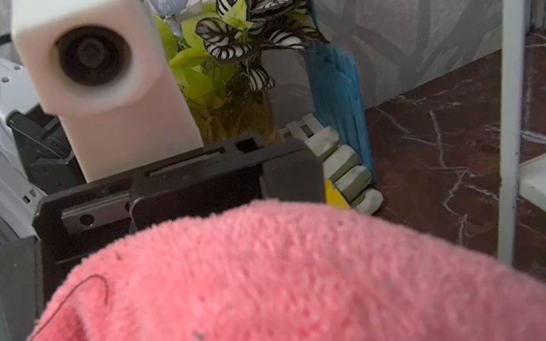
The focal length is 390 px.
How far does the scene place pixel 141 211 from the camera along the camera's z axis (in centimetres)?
11.9

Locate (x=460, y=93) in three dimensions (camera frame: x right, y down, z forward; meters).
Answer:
(0.269, -0.104, 0.695)

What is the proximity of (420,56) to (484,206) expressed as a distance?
38.1cm

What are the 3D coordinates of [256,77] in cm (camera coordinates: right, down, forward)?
(-2.4, -9.7, 45.7)

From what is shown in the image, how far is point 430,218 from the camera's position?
20.03 inches

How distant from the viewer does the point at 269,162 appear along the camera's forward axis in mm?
130

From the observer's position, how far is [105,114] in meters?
0.126

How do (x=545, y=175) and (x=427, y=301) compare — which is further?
(x=545, y=175)

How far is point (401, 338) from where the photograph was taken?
0.057m

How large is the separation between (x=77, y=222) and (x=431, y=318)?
109 mm

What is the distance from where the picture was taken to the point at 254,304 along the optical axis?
2.27 inches

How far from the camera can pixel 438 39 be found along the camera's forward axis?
2.648 feet

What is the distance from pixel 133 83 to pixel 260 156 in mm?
46

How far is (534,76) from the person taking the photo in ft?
2.213

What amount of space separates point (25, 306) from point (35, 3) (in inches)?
3.27

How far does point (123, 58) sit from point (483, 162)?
53.6 centimetres

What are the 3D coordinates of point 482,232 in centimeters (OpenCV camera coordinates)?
(21.1, 6.4, 47.7)

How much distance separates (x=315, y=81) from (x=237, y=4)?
0.719ft

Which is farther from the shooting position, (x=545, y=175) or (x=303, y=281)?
(x=545, y=175)

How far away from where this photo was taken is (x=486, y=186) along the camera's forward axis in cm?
52.6
